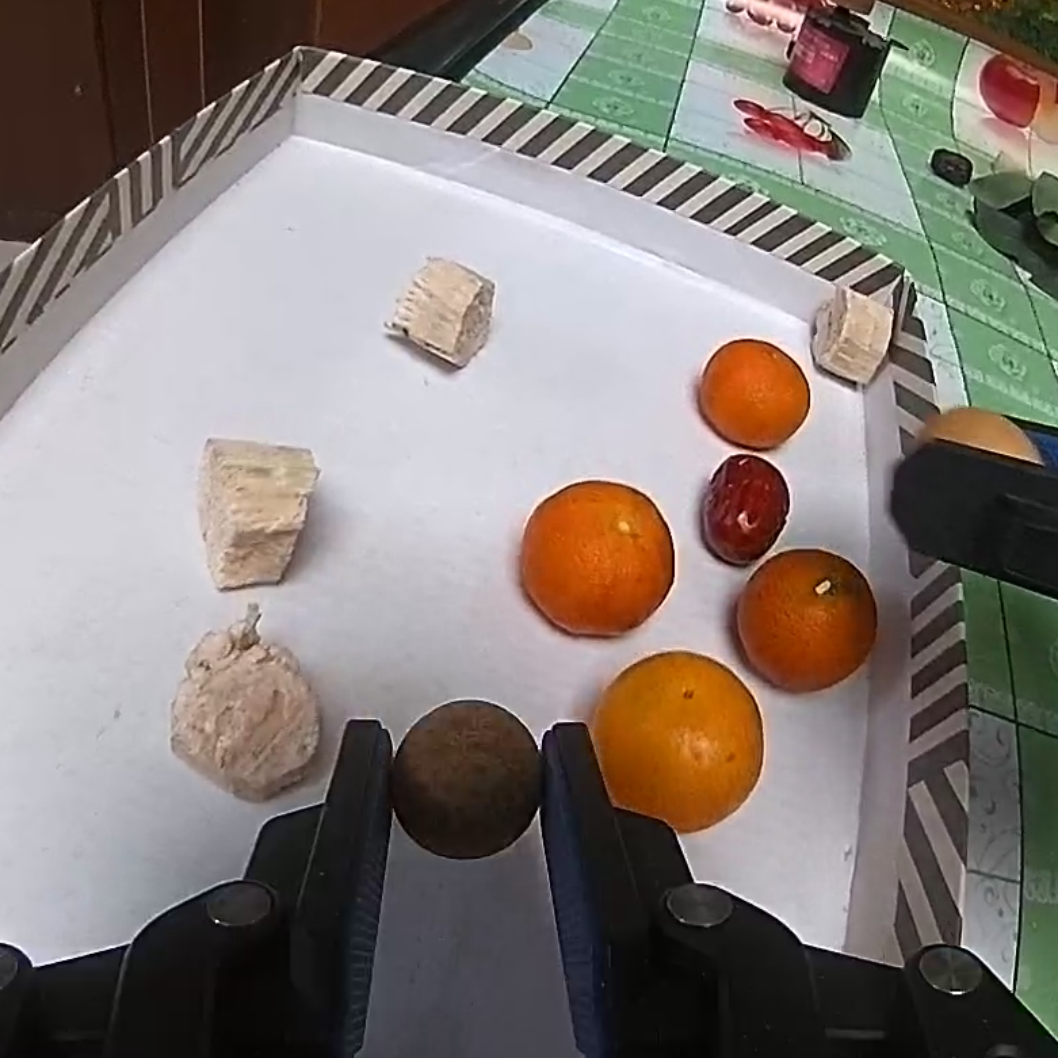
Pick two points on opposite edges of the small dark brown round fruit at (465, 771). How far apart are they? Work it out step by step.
Real size ≈ 2.3 cm
Opposite edges: (465, 701), (465, 858)
Size in pixels = 858 − 701 = 157 px
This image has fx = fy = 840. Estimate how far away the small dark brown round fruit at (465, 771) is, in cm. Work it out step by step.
Depth = focal length × real size ÷ size in pixels = 840 × 2.3 ÷ 157 = 12.3 cm
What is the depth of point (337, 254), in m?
0.236
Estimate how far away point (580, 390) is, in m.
0.221
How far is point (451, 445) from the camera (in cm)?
20.1
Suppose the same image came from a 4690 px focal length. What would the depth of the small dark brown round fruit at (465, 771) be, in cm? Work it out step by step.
Depth = focal length × real size ÷ size in pixels = 4690 × 2.3 ÷ 157 = 68.7 cm
